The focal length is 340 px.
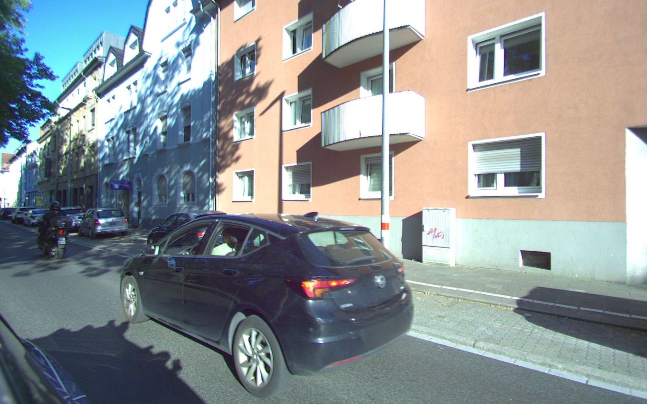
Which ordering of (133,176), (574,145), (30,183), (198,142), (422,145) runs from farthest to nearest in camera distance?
(30,183), (133,176), (198,142), (422,145), (574,145)

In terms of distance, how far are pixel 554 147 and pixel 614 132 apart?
99cm

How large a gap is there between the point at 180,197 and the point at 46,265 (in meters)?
10.8

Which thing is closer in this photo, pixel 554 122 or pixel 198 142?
pixel 554 122

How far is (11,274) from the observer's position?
24.9 ft

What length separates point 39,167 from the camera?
50.3 metres

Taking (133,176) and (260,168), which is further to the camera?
(133,176)

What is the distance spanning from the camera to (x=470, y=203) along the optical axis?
8403mm

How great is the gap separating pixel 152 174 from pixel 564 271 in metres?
21.9

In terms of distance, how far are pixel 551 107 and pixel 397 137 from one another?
3460 mm

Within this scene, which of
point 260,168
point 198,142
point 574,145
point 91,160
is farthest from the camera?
point 91,160

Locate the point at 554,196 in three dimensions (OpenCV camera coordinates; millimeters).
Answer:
(5073, -83, 7215)

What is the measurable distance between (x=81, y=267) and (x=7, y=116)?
21996 mm

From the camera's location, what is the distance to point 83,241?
16.0 meters

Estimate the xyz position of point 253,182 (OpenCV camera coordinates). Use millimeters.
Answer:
(-2767, -771, 14308)

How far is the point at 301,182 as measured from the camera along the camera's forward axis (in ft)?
41.7

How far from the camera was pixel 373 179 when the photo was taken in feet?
35.8

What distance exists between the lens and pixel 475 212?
8.32 metres

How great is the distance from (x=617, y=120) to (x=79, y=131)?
1683 inches

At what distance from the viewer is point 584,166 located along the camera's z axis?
6893mm

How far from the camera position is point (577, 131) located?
6.96 metres

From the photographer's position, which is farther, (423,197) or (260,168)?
(260,168)

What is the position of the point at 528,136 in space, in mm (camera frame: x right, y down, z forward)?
(4791, -1437, 7675)
